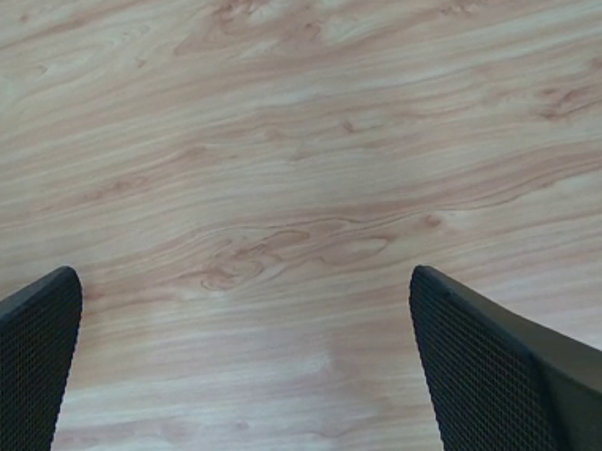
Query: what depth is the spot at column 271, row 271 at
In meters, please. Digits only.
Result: 0.416
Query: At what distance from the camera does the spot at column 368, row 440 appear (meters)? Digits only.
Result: 0.391
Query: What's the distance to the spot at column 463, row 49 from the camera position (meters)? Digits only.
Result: 0.402
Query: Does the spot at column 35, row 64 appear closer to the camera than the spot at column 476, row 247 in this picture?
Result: no
